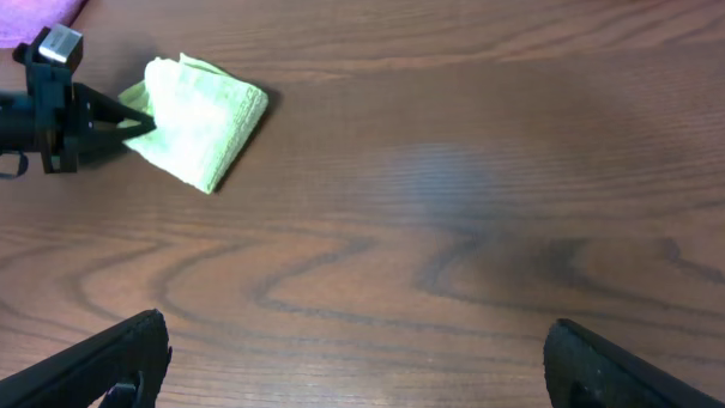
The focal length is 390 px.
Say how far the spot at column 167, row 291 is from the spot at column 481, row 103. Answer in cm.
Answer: around 32.8 cm
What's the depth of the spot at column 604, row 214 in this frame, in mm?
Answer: around 295 mm
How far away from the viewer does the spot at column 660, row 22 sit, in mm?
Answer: around 357 mm
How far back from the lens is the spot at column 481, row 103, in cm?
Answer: around 35.7 cm
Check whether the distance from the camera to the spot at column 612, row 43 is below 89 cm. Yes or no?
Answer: yes
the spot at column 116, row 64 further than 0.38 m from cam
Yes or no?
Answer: yes
